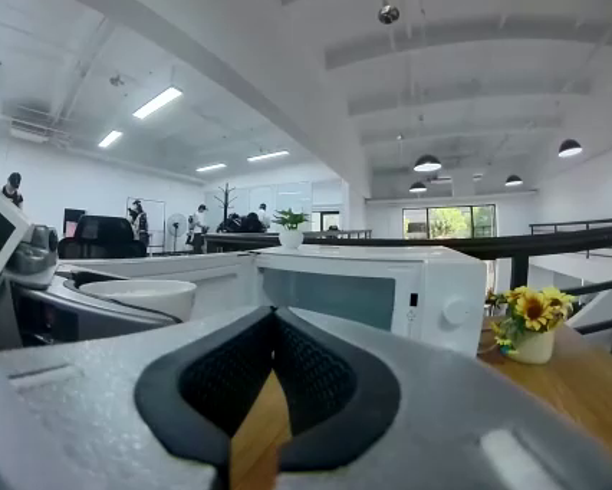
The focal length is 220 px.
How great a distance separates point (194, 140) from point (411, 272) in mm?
5434

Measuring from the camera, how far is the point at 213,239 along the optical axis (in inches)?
46.76

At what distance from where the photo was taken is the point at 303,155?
4830 mm

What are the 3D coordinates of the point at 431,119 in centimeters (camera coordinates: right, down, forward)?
(267.2, -244.0, 373.0)

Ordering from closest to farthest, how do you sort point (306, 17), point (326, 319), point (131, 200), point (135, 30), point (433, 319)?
point (326, 319) → point (433, 319) → point (135, 30) → point (306, 17) → point (131, 200)

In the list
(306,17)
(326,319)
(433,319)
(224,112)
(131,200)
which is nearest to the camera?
(326,319)

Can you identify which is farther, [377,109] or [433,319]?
[377,109]

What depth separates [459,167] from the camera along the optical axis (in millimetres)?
4946

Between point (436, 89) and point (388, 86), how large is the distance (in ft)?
3.010

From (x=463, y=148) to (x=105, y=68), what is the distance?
24.946 feet

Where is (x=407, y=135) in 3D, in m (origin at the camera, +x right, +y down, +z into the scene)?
(2.342, -2.353, 4.303)

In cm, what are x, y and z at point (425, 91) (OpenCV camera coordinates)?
(224.9, -262.6, 307.3)

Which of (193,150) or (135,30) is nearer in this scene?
(135,30)

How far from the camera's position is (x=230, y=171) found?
523.6 cm

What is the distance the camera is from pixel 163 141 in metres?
4.151

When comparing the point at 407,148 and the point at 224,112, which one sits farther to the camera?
the point at 407,148

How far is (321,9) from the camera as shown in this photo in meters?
1.667

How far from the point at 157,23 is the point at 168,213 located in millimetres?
5220

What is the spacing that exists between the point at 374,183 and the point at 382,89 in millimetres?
2809

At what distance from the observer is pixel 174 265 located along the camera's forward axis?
0.304 meters

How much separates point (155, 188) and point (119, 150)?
139.9cm

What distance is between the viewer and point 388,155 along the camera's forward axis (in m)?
5.127

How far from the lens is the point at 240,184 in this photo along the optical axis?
17.394 feet
